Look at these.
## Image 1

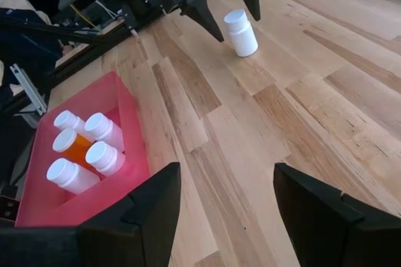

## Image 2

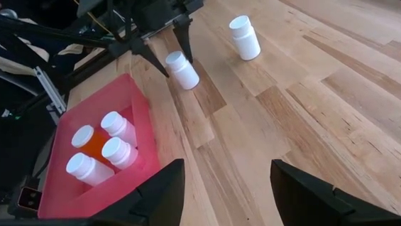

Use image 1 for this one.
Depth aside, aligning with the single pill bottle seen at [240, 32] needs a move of 1.8 inches right and 2.4 inches up.
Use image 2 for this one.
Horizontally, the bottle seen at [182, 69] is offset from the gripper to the left.
